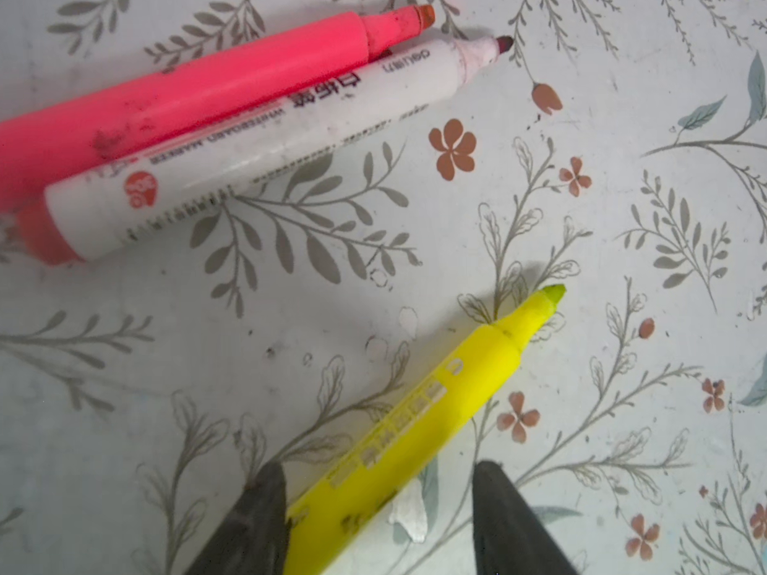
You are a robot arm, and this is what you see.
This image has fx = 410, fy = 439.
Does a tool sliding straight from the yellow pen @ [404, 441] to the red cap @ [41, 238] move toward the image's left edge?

yes

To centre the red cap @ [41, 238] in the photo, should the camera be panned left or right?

left

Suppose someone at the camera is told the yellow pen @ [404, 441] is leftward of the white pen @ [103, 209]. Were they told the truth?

no

